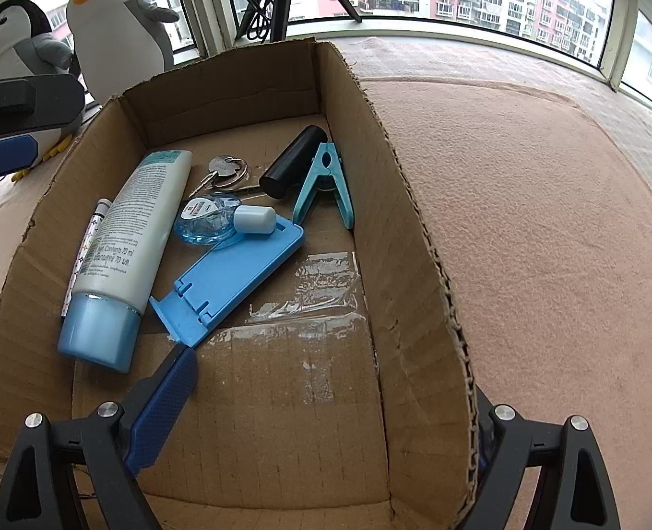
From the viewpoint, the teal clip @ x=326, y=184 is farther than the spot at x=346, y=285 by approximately 0.9 inches.
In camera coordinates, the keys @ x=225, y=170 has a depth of 6.6 inches.
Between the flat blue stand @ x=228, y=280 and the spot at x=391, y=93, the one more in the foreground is the flat blue stand @ x=228, y=280.
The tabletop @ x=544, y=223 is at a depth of 5.9 inches.
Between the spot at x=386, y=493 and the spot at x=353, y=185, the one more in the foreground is the spot at x=386, y=493.
